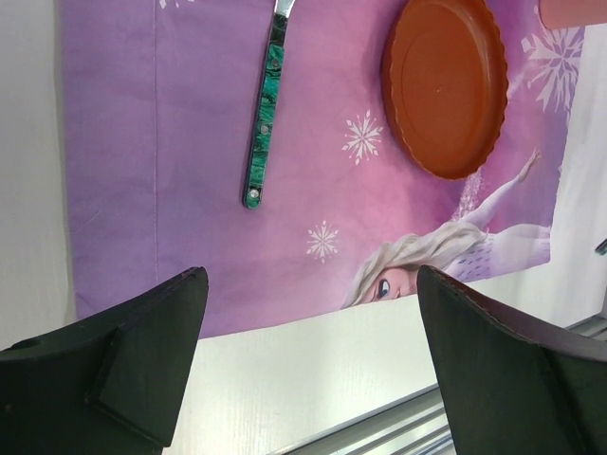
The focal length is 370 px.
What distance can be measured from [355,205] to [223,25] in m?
0.172

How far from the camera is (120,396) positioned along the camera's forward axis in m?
0.084

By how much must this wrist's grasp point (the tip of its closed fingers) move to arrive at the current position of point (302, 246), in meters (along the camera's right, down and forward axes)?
(-0.006, -0.004, 0.155)

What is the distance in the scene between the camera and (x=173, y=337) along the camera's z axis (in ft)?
0.373

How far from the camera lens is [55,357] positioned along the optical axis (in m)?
0.063

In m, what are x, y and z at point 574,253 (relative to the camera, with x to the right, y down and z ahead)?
(0.427, 0.041, 0.588)

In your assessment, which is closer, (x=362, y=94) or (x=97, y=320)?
(x=97, y=320)

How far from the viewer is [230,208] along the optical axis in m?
0.266

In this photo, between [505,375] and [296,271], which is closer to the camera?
[505,375]

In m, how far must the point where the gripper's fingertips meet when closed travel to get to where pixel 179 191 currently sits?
0.136

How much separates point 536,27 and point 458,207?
231 millimetres

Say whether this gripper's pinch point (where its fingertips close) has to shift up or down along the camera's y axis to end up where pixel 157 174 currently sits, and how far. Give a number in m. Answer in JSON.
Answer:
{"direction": "up", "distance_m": 0.053}

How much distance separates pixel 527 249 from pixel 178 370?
1.665ft

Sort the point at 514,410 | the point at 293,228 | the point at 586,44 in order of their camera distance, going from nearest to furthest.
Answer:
the point at 514,410 < the point at 293,228 < the point at 586,44

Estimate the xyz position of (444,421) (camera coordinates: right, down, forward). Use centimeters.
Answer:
(17.6, 25.1, 47.6)

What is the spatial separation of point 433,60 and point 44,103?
1.008ft

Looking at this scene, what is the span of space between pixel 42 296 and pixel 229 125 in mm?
156

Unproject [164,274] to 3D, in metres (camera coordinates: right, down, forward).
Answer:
(-0.097, 0.031, 0.250)

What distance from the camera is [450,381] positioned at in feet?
0.371

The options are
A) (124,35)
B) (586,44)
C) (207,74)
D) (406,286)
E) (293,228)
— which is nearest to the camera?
(124,35)

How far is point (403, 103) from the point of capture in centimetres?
32.7

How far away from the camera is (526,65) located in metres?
0.422

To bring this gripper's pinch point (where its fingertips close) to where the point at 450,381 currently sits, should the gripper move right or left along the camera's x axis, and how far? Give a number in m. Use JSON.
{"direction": "right", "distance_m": 0.043}

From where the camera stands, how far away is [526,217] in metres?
0.480

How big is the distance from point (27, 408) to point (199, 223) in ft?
0.665

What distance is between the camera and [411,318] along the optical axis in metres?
0.399

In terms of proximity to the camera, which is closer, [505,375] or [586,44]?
[505,375]
